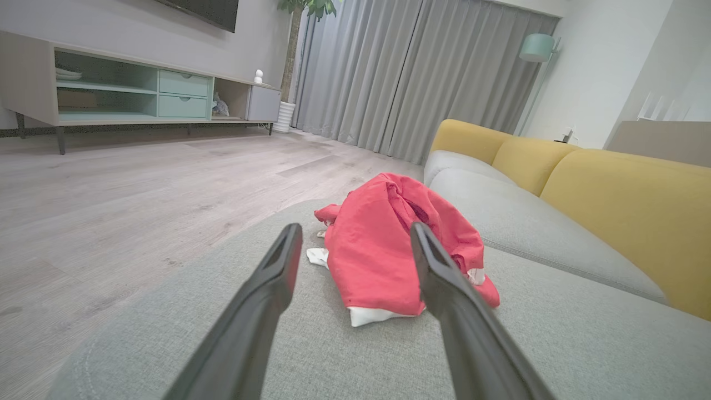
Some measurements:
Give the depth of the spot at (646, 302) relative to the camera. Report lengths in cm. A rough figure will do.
around 43 centimetres
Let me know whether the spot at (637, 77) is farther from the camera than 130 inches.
no
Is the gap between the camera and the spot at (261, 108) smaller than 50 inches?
no
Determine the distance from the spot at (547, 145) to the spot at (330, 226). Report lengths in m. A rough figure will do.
around 1.93 metres
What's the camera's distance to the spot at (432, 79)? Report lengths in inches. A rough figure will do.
around 136 inches
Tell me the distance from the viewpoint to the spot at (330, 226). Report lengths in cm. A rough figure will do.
around 34 centimetres
